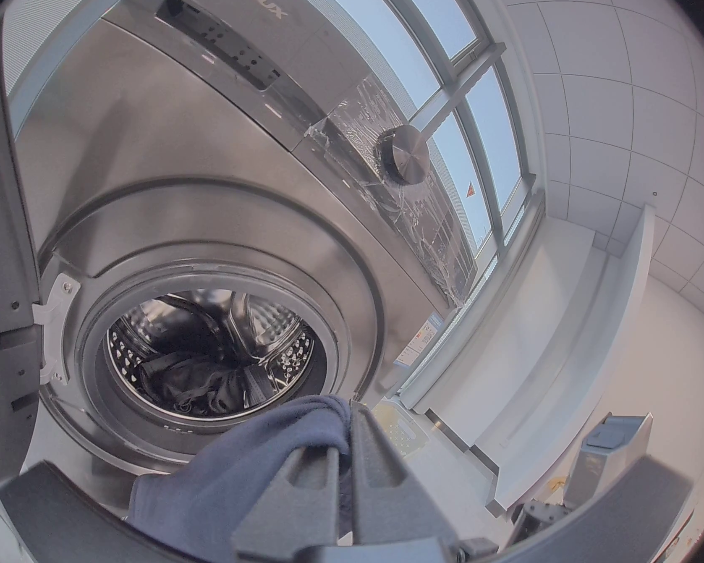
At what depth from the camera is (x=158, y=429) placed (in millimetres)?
208

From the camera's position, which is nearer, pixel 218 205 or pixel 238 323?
pixel 218 205

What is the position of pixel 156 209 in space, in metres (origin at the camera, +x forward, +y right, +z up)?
(0.122, -0.144, 0.056)

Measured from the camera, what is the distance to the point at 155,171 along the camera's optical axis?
108 millimetres

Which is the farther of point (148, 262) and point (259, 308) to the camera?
point (259, 308)

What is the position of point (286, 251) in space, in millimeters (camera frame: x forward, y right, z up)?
(195, -61, 28)

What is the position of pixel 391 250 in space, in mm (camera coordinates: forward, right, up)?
(246, 45, 35)

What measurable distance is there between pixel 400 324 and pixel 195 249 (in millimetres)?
276

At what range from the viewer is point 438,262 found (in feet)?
0.948

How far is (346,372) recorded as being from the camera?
314 mm

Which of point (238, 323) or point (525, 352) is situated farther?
point (525, 352)

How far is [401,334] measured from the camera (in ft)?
1.086

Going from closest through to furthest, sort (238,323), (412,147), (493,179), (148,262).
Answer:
(148,262)
(412,147)
(238,323)
(493,179)

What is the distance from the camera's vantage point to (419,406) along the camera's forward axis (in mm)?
1931

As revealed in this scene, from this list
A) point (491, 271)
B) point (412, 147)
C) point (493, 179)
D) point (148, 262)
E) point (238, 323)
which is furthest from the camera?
point (491, 271)

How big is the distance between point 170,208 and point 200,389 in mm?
313

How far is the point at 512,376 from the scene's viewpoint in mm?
1763

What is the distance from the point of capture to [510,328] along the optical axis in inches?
76.55

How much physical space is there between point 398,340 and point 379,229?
7.44 inches

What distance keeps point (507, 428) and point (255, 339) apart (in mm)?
2616

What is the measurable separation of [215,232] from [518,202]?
9.107 feet

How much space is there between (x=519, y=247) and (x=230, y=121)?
105.24 inches

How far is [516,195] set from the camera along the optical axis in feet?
6.529
